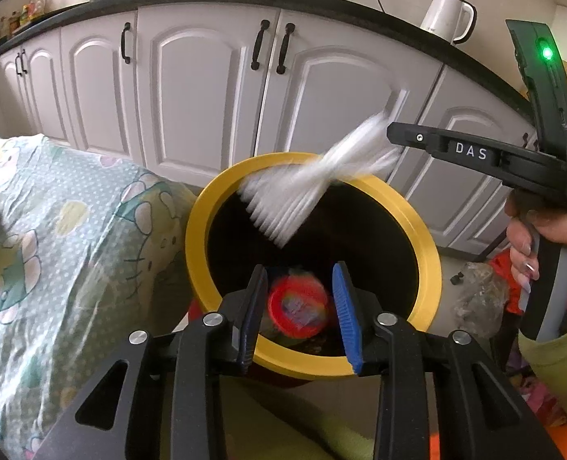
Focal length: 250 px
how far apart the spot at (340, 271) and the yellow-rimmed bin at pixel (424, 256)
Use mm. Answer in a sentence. They're about 195 mm apart.
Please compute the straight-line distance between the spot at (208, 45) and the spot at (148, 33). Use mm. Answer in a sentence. I'd say 190 mm.
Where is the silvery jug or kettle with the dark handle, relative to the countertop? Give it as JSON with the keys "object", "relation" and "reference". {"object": "silvery jug or kettle", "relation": "on", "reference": "countertop"}
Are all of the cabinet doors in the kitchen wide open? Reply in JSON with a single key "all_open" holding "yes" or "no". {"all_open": "no"}
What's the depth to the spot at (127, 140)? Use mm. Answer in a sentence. The depth is 712 mm.
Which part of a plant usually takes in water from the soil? The roots
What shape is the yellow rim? Round, like a ring
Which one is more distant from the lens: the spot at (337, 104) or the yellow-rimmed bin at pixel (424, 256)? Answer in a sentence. The spot at (337, 104) is farther.
